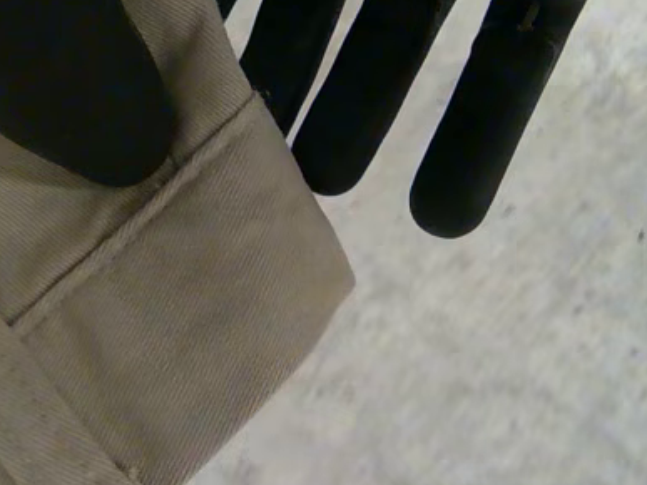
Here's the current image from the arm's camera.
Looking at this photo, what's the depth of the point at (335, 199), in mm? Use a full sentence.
The range from the camera to the point at (335, 199) is 602 millimeters.
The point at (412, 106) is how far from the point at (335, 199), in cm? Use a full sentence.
The point at (335, 199) and the point at (412, 106) are 10.7 centimeters apart.
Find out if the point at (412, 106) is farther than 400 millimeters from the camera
Yes
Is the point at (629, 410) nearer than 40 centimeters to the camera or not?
No
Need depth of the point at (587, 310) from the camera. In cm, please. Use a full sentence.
In this image, the depth of the point at (587, 310) is roughly 55.9 centimeters.
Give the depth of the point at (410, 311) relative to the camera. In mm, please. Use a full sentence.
The point at (410, 311) is at a depth of 588 millimeters.
